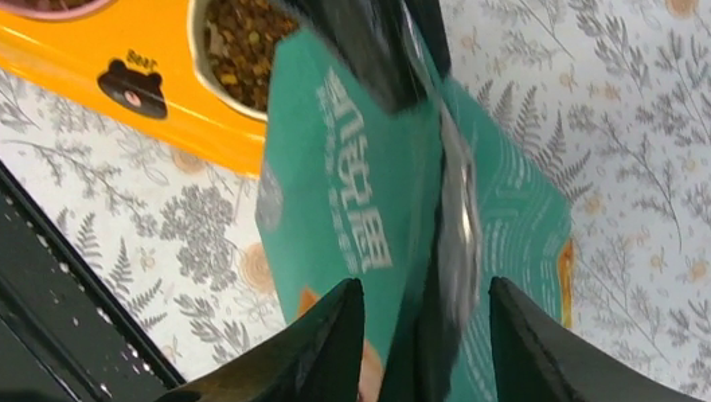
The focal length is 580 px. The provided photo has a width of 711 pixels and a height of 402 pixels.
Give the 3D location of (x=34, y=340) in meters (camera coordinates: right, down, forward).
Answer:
(-0.249, 0.110, 0.484)

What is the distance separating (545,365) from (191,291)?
433mm

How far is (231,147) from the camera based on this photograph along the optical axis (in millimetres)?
453

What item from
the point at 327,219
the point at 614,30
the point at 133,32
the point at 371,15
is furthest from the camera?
the point at 614,30

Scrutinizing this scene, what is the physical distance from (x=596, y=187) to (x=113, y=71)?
38.5cm

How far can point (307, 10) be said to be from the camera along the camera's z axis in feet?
0.45

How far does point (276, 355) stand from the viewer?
9.4 centimetres

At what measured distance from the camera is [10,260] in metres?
0.48

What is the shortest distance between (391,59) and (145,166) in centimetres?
39.0

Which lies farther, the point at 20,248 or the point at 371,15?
the point at 20,248

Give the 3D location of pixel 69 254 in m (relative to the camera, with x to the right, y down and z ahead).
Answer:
(-0.222, 0.043, 0.484)

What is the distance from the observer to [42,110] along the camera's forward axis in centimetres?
47.7

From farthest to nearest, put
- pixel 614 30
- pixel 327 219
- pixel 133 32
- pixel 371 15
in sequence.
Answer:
pixel 614 30 → pixel 133 32 → pixel 327 219 → pixel 371 15

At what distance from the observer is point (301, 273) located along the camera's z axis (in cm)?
23.4

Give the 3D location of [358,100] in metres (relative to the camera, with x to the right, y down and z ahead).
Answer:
(0.001, -0.030, 0.177)

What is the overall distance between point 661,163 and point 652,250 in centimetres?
7.7

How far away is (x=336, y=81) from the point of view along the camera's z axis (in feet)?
0.62

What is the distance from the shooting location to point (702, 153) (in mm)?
476

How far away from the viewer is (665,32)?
47.1cm

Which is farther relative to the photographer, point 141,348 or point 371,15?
point 141,348

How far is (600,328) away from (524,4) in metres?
0.28

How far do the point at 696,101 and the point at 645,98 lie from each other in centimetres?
4.8
